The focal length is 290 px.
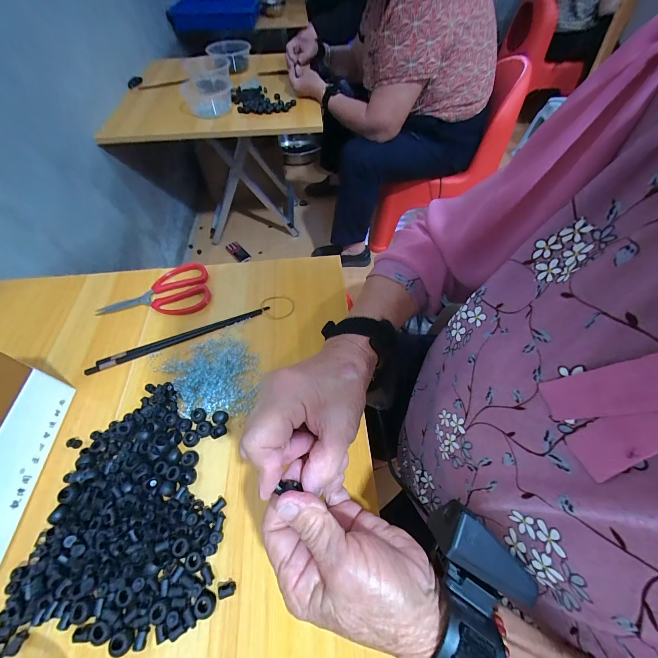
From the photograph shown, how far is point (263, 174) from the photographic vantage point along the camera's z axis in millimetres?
1249

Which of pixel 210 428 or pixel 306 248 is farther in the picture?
pixel 306 248

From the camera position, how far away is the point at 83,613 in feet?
0.827

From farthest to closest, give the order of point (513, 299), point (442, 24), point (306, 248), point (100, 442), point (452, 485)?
point (306, 248) > point (442, 24) > point (100, 442) > point (452, 485) > point (513, 299)

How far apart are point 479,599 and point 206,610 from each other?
22.3cm

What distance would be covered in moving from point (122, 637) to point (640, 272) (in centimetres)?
45.3

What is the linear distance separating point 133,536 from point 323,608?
209 mm

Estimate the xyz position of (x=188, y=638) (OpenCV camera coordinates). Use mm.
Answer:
(-118, 261, 245)

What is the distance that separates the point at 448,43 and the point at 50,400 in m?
0.998

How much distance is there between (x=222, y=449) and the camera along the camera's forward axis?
1.091ft

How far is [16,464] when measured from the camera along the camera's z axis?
300 millimetres

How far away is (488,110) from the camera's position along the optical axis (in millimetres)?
834

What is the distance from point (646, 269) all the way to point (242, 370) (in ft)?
1.205

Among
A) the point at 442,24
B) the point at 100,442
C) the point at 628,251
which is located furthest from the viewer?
the point at 442,24

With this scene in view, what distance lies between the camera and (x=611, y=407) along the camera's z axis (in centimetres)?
16.3

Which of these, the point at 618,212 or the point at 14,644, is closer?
the point at 618,212

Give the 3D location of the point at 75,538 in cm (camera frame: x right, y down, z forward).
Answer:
(-23.6, 19.6, 27.1)

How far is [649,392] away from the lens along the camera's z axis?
5.78 inches

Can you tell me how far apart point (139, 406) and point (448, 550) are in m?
0.358

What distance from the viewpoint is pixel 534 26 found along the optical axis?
1458 mm

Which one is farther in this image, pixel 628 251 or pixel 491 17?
pixel 491 17

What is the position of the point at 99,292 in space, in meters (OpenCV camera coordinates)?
(-0.360, -0.057, 0.456)

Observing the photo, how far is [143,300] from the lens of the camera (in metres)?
0.449
